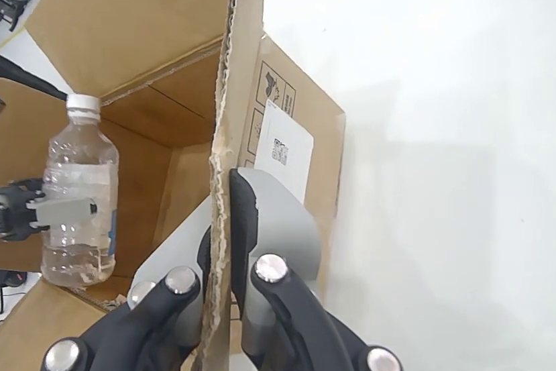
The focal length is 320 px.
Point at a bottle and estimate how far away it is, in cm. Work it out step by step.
Location: (78, 255)
Edge pixels: (76, 287), (83, 94)
Span in pixels = √((83 - 76)² + (287 - 94)²) = 193 px
Real span ≈ 18.4 cm
Depth = focal length × real span / span in pixels = 320 × 18.4 / 193 = 30.5 cm
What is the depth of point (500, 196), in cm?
25.1
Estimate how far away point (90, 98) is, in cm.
30.9
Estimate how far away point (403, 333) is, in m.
0.276
